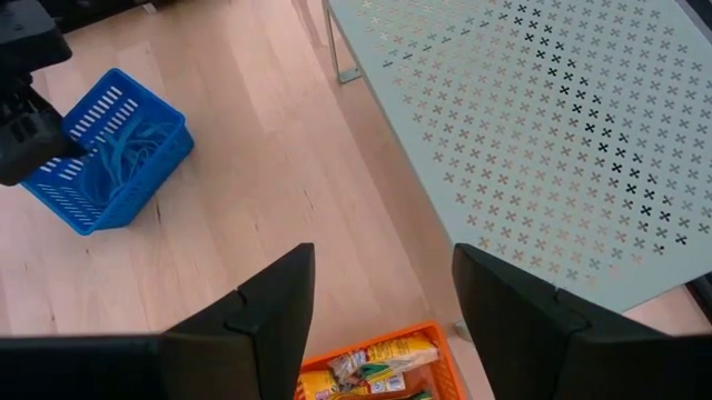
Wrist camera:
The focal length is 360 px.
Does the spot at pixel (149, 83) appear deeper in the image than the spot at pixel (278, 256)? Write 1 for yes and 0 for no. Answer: 1
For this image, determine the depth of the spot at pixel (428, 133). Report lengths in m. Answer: ~0.251 m
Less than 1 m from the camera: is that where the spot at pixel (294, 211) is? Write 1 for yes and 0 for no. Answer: 1
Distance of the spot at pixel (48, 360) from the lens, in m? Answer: ~0.035 m
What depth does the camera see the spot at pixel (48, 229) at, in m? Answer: ~0.411 m
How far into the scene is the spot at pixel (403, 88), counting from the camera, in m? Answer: ~0.261 m
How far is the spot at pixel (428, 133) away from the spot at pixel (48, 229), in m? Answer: ~0.441 m
